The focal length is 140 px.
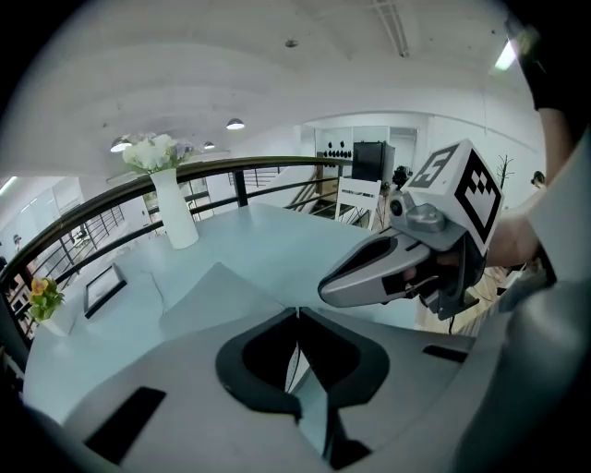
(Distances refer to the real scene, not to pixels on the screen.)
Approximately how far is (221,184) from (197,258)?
224.75 inches

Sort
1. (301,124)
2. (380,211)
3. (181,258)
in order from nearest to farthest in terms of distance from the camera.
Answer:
(181,258), (380,211), (301,124)

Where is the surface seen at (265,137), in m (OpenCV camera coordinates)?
(-1.029, -3.427, 4.093)

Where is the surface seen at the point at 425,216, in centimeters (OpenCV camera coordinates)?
(10.7, -1.7, 9.0)

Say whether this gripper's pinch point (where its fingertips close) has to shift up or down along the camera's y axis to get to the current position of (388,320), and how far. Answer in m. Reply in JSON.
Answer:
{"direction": "down", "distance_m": 0.074}

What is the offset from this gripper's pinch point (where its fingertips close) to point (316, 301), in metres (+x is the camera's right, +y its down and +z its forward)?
(0.026, 0.052, 0.106)

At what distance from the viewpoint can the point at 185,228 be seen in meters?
0.363

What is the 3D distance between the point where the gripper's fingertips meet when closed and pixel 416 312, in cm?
21.5

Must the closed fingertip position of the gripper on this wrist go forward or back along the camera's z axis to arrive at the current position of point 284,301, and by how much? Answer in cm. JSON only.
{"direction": "forward", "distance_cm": 10.7}

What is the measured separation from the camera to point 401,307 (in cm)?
18.7

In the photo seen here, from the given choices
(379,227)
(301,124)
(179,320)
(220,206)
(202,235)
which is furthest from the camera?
(301,124)

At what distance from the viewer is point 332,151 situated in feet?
15.159

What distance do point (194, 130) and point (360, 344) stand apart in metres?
6.401

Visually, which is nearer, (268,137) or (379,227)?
(379,227)

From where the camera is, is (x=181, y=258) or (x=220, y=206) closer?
(x=181, y=258)

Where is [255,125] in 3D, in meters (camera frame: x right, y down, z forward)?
(-1.364, -3.808, 3.864)

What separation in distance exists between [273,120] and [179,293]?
198.06 inches

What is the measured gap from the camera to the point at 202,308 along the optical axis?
0.187 m

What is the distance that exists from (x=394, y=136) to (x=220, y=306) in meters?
6.081

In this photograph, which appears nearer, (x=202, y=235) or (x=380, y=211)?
(x=202, y=235)

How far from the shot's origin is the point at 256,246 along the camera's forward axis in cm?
37.4

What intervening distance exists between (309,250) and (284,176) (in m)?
2.833

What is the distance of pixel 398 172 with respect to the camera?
13.674ft

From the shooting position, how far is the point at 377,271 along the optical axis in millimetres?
99

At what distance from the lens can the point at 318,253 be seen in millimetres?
335

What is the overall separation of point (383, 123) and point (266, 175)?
4.249 meters

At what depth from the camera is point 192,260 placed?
1.048 feet
